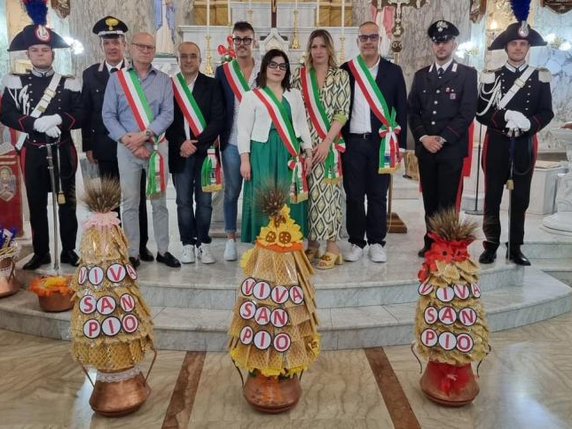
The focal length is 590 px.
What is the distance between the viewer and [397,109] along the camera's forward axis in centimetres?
406

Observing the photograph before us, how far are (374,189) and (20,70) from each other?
17.4 feet

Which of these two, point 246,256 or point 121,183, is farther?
point 121,183

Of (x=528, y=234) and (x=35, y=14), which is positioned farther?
(x=528, y=234)

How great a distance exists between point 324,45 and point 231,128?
84 cm

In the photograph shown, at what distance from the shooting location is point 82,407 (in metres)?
2.93

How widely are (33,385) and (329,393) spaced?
158 centimetres

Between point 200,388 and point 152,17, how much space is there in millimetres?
6731

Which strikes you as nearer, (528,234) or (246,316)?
(246,316)

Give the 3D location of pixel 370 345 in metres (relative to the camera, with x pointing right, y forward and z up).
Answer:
(0.52, 3.61, -0.80)

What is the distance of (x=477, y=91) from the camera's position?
4108 mm

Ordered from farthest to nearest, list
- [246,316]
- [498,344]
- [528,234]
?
[528,234] → [498,344] → [246,316]

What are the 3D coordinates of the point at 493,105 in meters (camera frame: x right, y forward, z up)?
(1.49, 4.21, 0.78)

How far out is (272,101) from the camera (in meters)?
3.70

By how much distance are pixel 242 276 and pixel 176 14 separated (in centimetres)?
594

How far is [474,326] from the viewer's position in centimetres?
278

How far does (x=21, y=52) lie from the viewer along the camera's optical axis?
753 cm

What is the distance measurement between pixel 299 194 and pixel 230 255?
2.57 feet

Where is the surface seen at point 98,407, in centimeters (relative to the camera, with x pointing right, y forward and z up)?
(-88, 278, -91)

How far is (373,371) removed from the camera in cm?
328

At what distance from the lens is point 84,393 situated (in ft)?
10.1

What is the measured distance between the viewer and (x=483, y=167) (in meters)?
4.41

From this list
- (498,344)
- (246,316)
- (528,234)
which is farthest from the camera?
(528,234)
